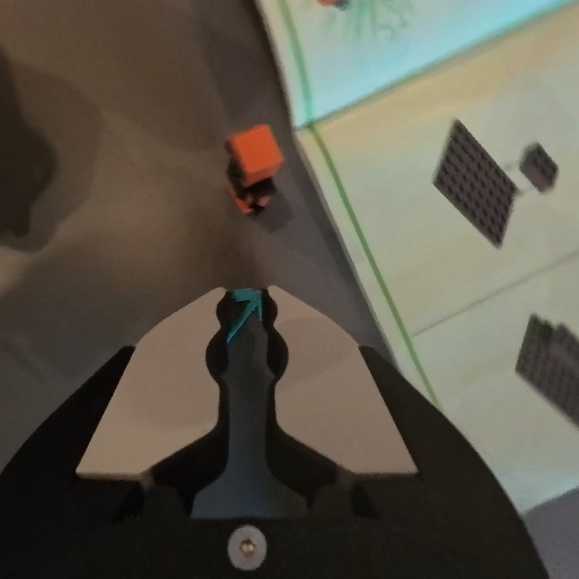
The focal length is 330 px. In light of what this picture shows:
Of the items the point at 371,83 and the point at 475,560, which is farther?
the point at 371,83

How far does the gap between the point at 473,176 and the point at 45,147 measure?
18.4cm

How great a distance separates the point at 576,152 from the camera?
16.6 cm

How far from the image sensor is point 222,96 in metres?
0.147

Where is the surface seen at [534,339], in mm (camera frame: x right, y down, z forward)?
(107, 24, 164)

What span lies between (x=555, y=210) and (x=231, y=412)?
168 millimetres

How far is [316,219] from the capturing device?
15.3 cm

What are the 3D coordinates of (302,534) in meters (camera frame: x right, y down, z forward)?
(0.002, 0.038, 0.049)

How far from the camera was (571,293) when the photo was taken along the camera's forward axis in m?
0.167

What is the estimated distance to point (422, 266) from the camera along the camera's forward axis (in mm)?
156

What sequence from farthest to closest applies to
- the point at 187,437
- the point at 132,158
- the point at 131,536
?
1. the point at 132,158
2. the point at 187,437
3. the point at 131,536

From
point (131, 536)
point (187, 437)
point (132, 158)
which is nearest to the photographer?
point (131, 536)

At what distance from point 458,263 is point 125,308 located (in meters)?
0.147

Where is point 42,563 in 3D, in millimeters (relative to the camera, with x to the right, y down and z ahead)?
(-38, 42, 43)

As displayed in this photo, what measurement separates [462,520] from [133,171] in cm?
15.5

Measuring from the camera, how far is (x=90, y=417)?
0.219 ft

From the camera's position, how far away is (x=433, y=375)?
0.513 ft

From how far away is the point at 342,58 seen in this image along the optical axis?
13.6 centimetres

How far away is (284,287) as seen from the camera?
5.90 inches

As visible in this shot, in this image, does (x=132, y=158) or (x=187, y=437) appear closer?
(x=187, y=437)

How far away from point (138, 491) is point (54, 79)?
0.165 meters

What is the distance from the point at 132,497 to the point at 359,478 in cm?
4.2

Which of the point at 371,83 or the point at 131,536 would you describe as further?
the point at 371,83
